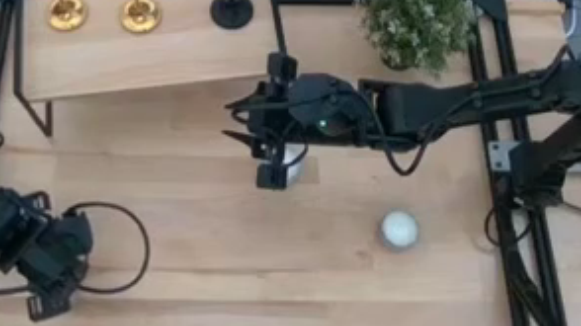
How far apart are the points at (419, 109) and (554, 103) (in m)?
0.139
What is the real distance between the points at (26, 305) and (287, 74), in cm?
47.0
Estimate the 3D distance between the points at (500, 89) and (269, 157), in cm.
29.3
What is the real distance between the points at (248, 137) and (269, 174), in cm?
6.2
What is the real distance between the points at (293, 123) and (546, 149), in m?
0.365
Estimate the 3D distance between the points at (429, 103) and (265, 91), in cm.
21.0
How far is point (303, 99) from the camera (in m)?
0.718
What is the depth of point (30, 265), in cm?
76.4
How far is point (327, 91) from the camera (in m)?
0.709
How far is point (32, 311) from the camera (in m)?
0.846
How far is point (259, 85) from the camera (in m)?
0.834
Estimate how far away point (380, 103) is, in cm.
76.0
